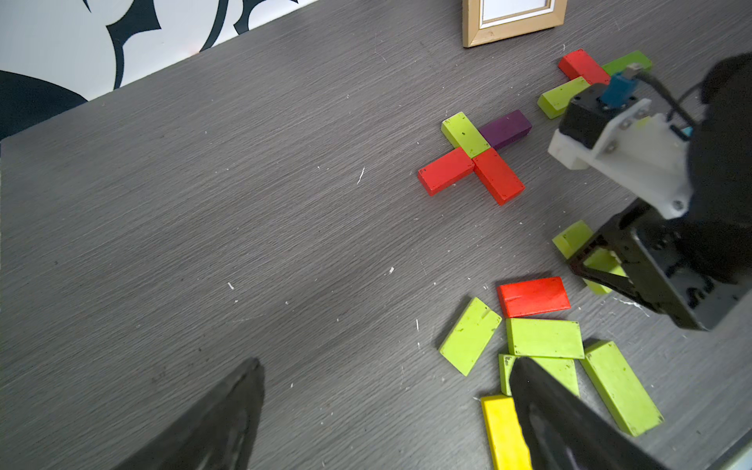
**Estimate the straight-line distance from the gripper tips to the red arm block @ column 452, row 167. Give it in inches.**
9.8in.

**Looking at the image, does the lime green block @ column 635, row 413 sit to the right of the end effector? Reply YES or NO.**
YES.

**how far up or down should you move the gripper, in its own frame, to line up on the purple block @ column 510, row 128? Give it in inches.**
Up 1.7in.

**Relative to the gripper, how far over to the left or right is the purple block @ column 510, row 128? Give it in inches.**
Right 6.0in.

**In the gripper's frame of reference, is the lime green block @ column 635, row 413 up or down from the jaws' axis, and how much? Give it in inches.**
Down 5.3in.

